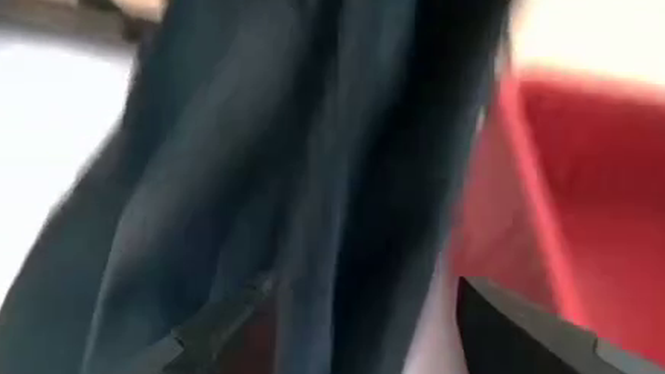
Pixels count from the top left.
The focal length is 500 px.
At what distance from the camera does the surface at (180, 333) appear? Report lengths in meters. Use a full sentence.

Looking through the camera, the surface at (180, 333) is about 0.073 m away.

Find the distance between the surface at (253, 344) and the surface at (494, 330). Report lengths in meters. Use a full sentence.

Measured point to point, the surface at (253, 344) and the surface at (494, 330) are 0.042 m apart.

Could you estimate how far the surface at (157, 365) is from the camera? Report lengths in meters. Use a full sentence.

From the viewpoint of this photo, the surface at (157, 365) is 0.064 m away.

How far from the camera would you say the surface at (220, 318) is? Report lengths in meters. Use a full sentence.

The depth of the surface at (220, 318) is 0.080 m.

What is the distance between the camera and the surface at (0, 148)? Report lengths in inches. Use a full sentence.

From the viewpoint of this photo, the surface at (0, 148) is 23.4 in away.

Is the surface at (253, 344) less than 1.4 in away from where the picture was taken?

No

